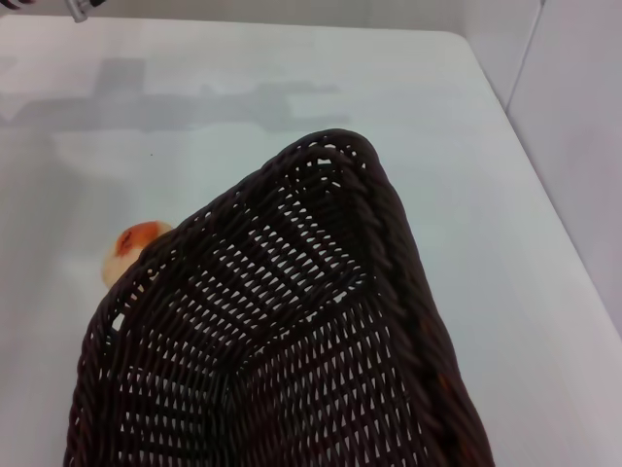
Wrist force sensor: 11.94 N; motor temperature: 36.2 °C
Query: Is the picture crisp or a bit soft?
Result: A bit soft
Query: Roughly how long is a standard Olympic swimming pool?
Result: 50 metres
Query: Judging by depth only, is the white bench @ (x=244, y=97) nearer to the viewer than point (x=563, y=96)?
Result: no
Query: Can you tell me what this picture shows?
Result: A dark woven basket is seen close up above a white table, with a round, pale and reddish-orange object partly hidden behind it.
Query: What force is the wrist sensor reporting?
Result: 11.94 N
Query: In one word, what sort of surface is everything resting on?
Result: Table
